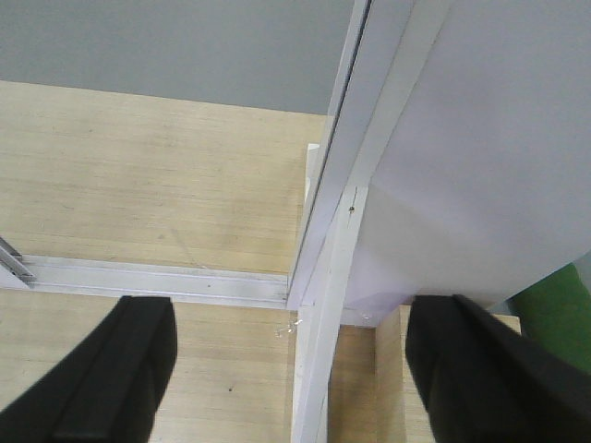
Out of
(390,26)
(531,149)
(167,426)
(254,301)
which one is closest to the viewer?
(390,26)

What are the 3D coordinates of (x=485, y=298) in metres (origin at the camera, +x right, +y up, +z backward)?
(0.379, -0.186, -0.931)

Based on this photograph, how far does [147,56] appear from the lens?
56.28 inches

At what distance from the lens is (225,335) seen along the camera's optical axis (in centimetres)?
103.5

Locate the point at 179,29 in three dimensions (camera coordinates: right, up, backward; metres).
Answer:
(-0.383, 0.578, -1.503)

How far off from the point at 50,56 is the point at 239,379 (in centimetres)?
109.7

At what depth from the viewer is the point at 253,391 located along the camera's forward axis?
3.238ft

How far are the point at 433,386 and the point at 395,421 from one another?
840 mm

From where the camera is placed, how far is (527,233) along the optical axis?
26.76 inches

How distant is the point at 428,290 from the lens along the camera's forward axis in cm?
90.4

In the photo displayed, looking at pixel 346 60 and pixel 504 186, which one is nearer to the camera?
pixel 346 60

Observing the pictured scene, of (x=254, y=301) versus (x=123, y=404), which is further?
(x=254, y=301)

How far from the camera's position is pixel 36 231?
1.097 metres

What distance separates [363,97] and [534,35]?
0.148 meters

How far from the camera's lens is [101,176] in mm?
1187

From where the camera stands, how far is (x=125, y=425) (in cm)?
8.1

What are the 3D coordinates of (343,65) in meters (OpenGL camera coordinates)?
(0.040, 0.122, -0.399)

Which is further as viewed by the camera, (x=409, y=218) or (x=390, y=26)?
(x=409, y=218)

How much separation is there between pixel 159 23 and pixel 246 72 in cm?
34.2

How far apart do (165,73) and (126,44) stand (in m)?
0.172

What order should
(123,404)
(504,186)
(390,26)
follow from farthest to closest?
1. (504,186)
2. (390,26)
3. (123,404)

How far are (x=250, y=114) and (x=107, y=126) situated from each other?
1.299ft

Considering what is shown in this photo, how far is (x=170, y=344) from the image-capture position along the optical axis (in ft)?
0.384
